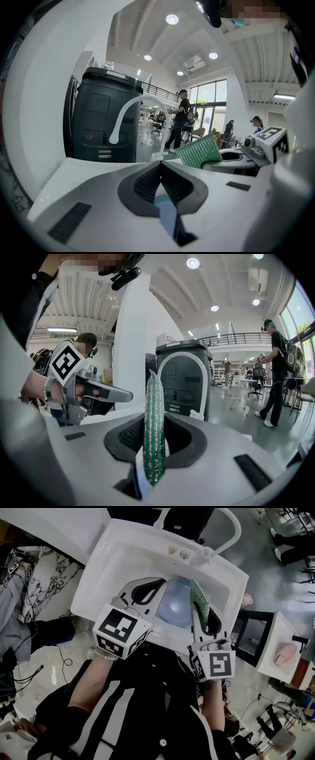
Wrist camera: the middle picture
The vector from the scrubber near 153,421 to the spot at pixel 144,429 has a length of 0.5 inches.
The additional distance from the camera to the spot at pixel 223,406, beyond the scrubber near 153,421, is 57.3 inches.
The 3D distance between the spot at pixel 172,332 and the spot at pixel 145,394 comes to 110.1 inches.
